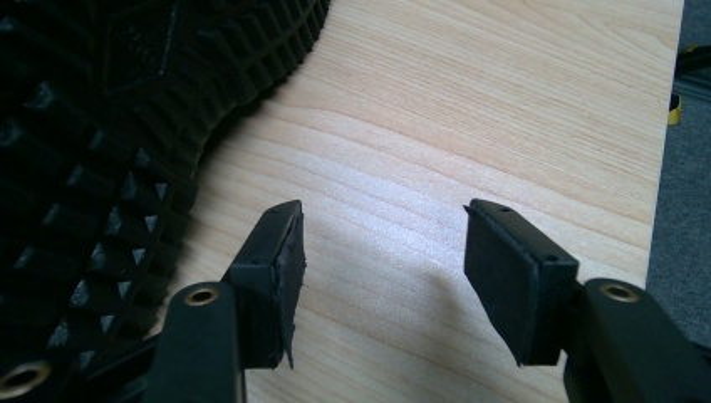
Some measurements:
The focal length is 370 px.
So how far is the spot at pixel x=129, y=321 from the spot at pixel x=67, y=111 in inches? roughly 2.3 inches
So how far is the spot at pixel x=205, y=173 from the spot at pixel x=22, y=341 in inches? roughly 2.9 inches
So how far is the spot at pixel x=36, y=78 from the spot at pixel x=493, y=318 in inches? roughly 4.3 inches
The spot at pixel x=36, y=78 further away than the spot at pixel x=129, y=321? no
Can you tell how far the spot at pixel x=205, y=173 is from the camera in inches? roughly 5.5 inches
